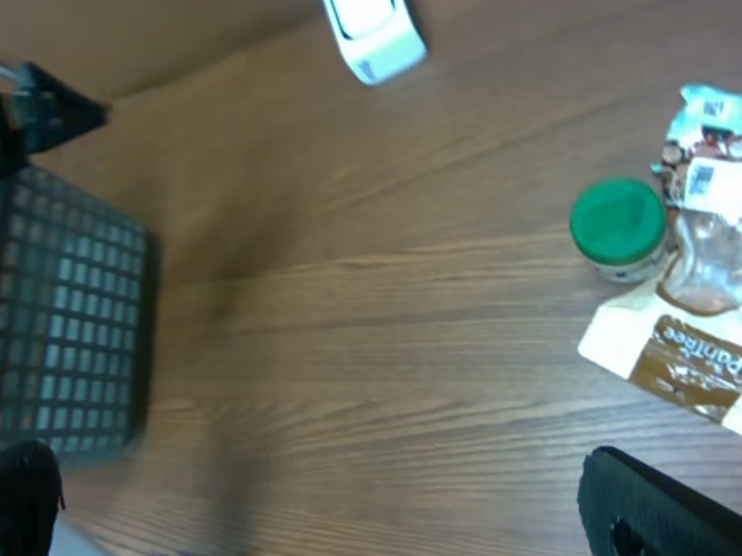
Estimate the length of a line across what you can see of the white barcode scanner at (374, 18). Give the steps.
Physical size ≈ 9.5 cm
Edge pixels: (334, 35), (410, 5)
Apparent size = √((410 - 334)² + (35 - 5)²) = 82 px
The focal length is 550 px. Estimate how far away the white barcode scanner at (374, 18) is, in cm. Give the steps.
Depth = focal length · physical size / apparent size = 550 · 9.5 / 82 = 63.7 cm
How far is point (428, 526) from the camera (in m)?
0.52
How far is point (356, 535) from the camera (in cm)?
55.4
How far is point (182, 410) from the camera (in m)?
0.74
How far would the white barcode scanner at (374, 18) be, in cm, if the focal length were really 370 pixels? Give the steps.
Depth = focal length · physical size / apparent size = 370 · 9.5 / 82 = 42.9 cm
